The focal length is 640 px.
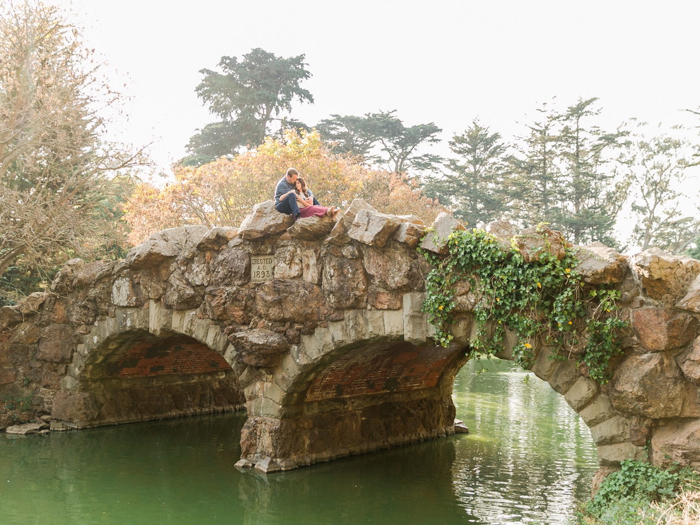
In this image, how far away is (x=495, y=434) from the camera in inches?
456

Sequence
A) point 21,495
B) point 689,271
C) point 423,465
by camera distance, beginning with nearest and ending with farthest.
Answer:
1. point 689,271
2. point 21,495
3. point 423,465

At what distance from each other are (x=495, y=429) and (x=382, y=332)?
5.48 meters

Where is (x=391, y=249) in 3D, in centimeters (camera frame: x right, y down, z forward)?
(49, -15, 760)

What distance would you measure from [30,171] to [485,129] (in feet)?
76.8

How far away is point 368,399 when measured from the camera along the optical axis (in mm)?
10367

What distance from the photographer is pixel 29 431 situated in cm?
1135

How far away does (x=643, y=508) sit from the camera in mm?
5524

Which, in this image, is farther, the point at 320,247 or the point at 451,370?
the point at 451,370

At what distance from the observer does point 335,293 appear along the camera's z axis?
801cm

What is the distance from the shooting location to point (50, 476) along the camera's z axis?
868 centimetres

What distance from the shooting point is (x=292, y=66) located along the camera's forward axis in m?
27.7

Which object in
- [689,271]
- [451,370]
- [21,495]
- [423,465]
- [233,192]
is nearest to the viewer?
[689,271]

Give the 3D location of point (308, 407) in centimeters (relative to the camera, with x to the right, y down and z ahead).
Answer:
(-60, 211, 931)

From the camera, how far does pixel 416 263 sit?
7388 millimetres

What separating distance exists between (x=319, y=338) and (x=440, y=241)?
2.22m

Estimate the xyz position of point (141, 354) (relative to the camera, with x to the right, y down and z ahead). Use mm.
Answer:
(-3999, 1756, 12241)

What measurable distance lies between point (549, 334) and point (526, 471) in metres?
3.61

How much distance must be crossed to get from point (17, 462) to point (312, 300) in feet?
17.0

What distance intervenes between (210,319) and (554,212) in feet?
73.2

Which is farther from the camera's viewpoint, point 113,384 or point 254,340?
point 113,384

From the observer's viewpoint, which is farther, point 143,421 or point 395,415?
point 143,421

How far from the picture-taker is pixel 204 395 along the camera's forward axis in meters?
14.2
